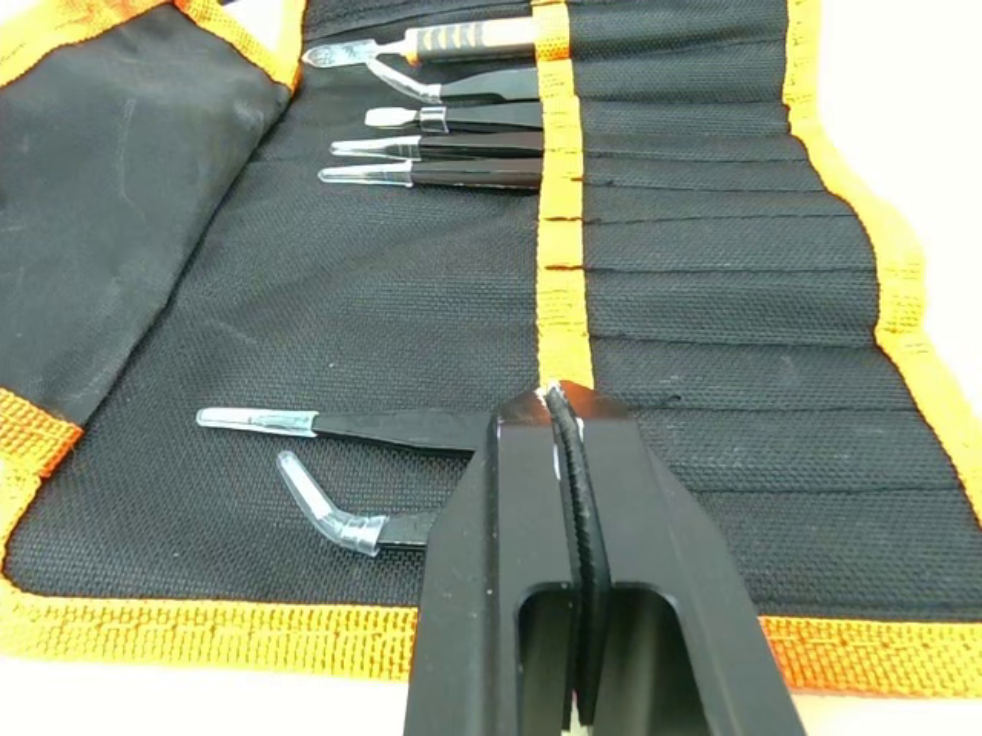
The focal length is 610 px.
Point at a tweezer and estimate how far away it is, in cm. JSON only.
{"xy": [502, 85], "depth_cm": 17.6}
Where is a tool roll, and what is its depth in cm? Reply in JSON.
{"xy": [700, 267], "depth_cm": 12.6}
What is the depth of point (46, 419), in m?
0.108
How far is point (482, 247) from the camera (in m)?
0.137
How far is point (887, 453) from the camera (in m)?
0.100
